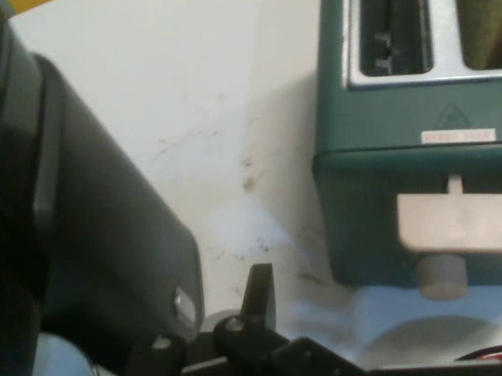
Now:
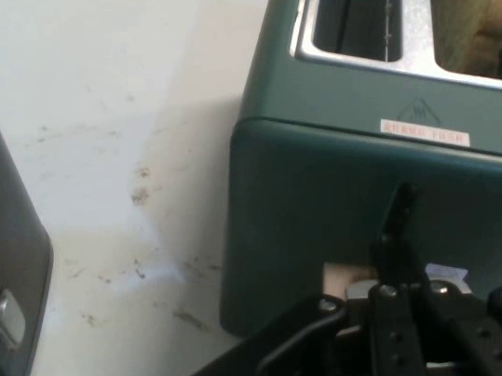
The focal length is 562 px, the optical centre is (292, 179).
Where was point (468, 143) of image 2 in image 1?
[494, 138]
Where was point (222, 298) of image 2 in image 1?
[330, 262]
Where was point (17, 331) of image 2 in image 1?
[190, 313]
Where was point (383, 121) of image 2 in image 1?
[423, 133]
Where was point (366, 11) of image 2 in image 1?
out of view
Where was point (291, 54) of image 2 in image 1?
[344, 86]
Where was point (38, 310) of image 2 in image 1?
[199, 291]
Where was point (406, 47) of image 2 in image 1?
[438, 54]
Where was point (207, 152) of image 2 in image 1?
[293, 132]
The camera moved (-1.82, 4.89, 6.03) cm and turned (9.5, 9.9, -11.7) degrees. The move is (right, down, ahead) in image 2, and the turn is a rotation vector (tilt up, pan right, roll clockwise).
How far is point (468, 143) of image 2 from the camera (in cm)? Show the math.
Match in image 1: (494, 138)
Lens distortion: small
With the camera's turn undone = (494, 138) rotated by (-9.5, -9.9, 11.7) degrees = (386, 261)
Parallax in y = 261 - 143 = 118 px
Pixels from centre = 261 - 179 = 82 px
Depth = (focal length * move down - pixels from centre * move ahead) / parallax = (562 * 4.89 - 82 * 6.03) / 118 = (2748.18 - 494.46) / 118 = 2253.72 / 118 = 19.1 cm
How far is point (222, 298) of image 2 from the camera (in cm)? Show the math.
Match in image 1: (330, 262)
Lens distortion: small
With the camera's turn undone = (330, 262) rotated by (-9.5, -9.9, 11.7) degrees = (204, 357)
Parallax in y = 357 - 298 = 59 px
Pixels from centre = 357 - 179 = 178 px
Depth = (focal length * move down - pixels from centre * move ahead) / parallax = (562 * 4.89 - 178 * 6.03) / 59 = (2748.18 - 1073.34) / 59 = 1674.84 / 59 = 28.4 cm
